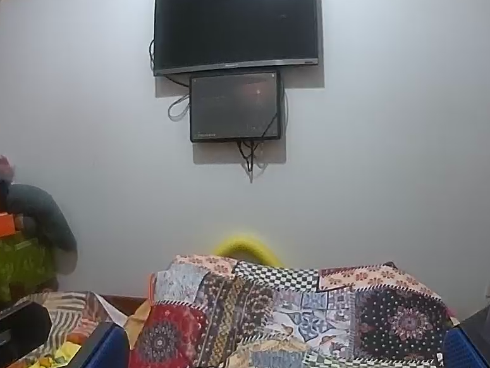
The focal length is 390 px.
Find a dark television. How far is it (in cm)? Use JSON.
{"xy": [229, 106], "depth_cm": 159.2}
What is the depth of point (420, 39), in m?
1.53
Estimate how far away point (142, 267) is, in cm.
186.2
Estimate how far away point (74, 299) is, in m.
1.22
